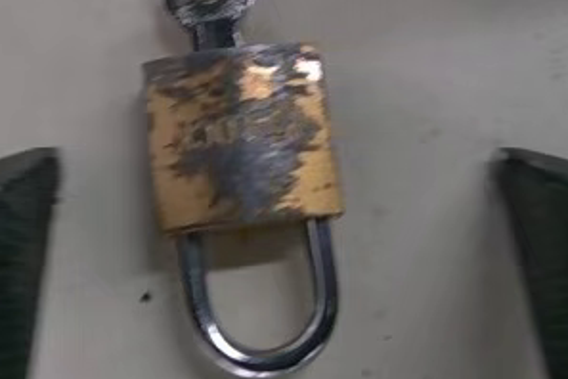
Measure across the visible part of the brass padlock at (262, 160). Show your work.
True size ≈ 2.3 cm
Edges: (153, 176), (331, 150)
Size in the image = √((331 - 153)² + (176 - 150)²) = 180 px
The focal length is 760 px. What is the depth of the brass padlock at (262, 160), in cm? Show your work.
Distance = focal length × true size / size in the image = 760 × 2.3 / 180 = 9.7 cm
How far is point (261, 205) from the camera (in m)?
0.094
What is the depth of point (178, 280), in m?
0.100
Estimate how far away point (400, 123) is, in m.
0.104
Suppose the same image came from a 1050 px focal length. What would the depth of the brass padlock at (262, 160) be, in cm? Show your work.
Distance = focal length × true size / size in the image = 1050 × 2.3 / 180 = 13.4 cm
